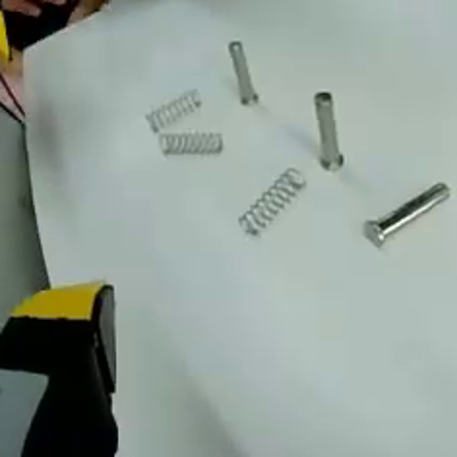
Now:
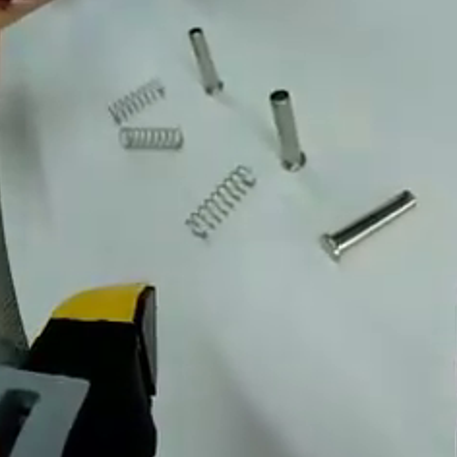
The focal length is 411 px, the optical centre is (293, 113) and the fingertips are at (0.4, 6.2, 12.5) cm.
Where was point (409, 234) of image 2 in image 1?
[446, 223]
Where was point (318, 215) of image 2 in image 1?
[360, 206]
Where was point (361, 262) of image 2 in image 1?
[403, 248]
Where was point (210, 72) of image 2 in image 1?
[246, 84]
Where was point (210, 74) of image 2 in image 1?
[246, 86]
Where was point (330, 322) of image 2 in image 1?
[377, 303]
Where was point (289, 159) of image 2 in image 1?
[327, 159]
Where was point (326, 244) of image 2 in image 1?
[370, 231]
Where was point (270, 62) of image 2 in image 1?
[303, 76]
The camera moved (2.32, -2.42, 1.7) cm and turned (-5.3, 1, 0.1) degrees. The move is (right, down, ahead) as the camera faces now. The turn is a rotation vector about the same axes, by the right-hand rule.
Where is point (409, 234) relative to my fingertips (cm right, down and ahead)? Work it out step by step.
In image 1: (446, 223)
Lens distortion: large, but it has little effect on this depth
Corrected for the turn = (446, 223) rotated by (5.3, -1, -0.1) degrees = (435, 182)
Parallax in y = 182 - 234 = -52 px
Pixels from centre = 182 - 113 = 69 px
Depth = (focal length * move down - pixels from centre * move ahead) / parallax = (411 * (-2.42) - 69 * 1.7) / (-52) = (-994.62 - 117.3) / (-52) = -1111.92 / (-52) = 21.4 cm
Right of the camera: about 6.4 cm
Down from the camera: about 6.7 cm
Offset = (right, down, depth) - fingertips = (6.4, 6.7, 21.4) - (0.4, 6.2, 12.5) = (6.0, 0.5, 8.9) cm
Between the fingers? no
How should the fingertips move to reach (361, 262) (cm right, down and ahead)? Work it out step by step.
In image 1: (403, 248)
Lens distortion: large, but it has little effect on this depth
Corrected for the turn = (403, 248) rotated by (5.3, -1, -0.1) degrees = (393, 206)
Parallax in y = 206 - 262 = -56 px
Pixels from centre = 206 - 113 = 93 px
Depth = (focal length * move down - pixels from centre * move ahead) / parallax = (411 * (-2.42) - 93 * 1.7) / (-56) = (-994.62 - 158.1) / (-56) = -1152.72 / (-56) = 20.6 cm
Right of the camera: about 3.6 cm
Down from the camera: about 7.9 cm
Offset = (right, down, depth) - fingertips = (3.6, 7.9, 20.6) - (0.4, 6.2, 12.5) = (3.2, 1.7, 8.1) cm
Between the fingers? no
